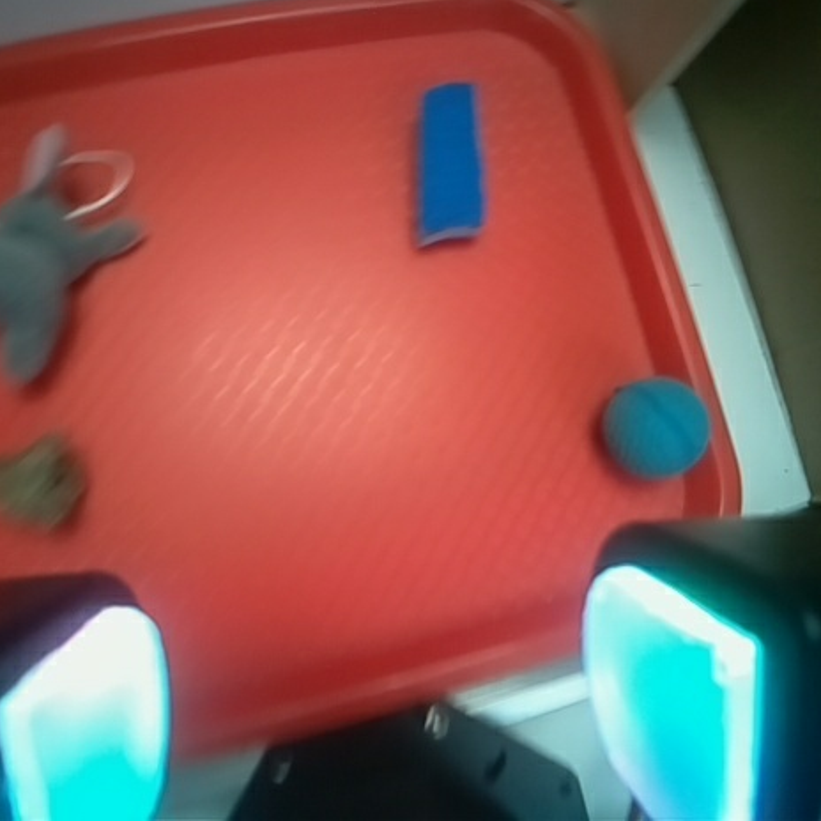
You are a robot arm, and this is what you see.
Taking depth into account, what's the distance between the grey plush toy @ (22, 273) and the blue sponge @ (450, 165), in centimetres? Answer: about 17.2 cm
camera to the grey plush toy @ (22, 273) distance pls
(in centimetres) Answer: about 20.2 cm
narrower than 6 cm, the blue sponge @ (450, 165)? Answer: yes
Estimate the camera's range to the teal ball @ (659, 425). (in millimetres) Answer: about 225 mm
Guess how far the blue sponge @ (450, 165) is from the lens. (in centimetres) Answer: about 24.5 cm
